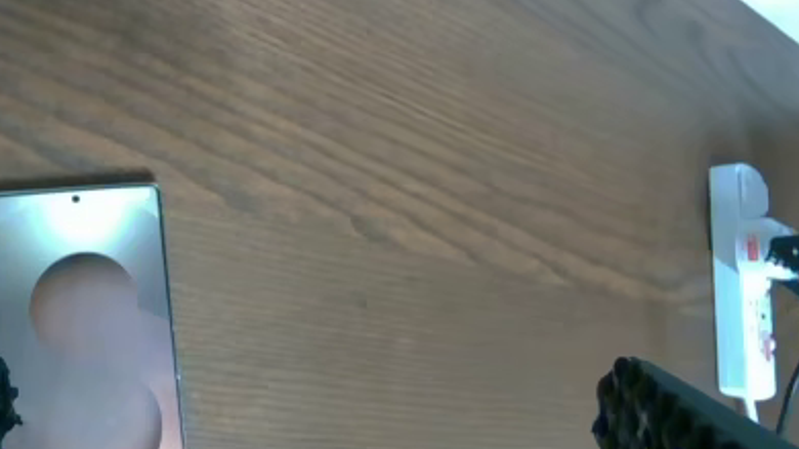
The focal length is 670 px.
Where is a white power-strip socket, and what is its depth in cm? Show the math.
Position in the image: (744, 230)
Edge pixels: (749, 166), (760, 399)
Size in the image = sqrt((760 - 749)^2 + (399 - 166)^2) = 233 px
True size ≈ 20.5 cm
Depth = focal length * true size / size in the image = 670 * 20.5 / 233 = 58.9 cm
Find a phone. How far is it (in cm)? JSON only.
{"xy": [76, 273], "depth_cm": 28.7}
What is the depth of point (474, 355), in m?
0.42
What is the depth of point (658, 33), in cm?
61.2
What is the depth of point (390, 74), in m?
0.42
